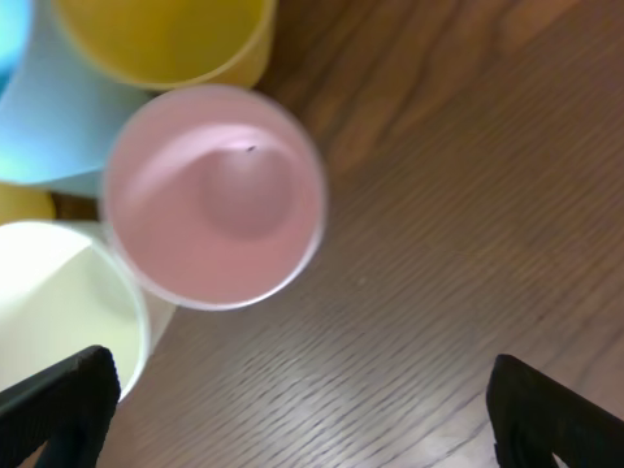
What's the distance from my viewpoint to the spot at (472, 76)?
about 8.6 inches

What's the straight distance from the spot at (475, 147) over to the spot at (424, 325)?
about 3.9 inches

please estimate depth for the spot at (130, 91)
about 6.4 inches

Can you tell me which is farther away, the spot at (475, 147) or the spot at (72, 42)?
the spot at (475, 147)

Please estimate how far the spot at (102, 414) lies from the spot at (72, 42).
about 4.8 inches

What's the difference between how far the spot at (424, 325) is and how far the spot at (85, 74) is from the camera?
about 3.4 inches

